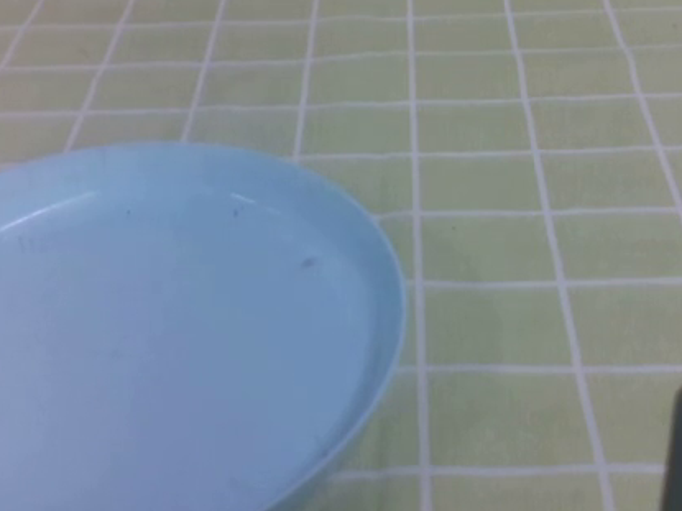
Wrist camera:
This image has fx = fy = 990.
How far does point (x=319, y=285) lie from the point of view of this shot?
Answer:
36.2cm
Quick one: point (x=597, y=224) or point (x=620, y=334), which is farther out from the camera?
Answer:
point (x=597, y=224)
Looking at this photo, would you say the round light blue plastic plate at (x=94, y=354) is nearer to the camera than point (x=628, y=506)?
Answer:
no
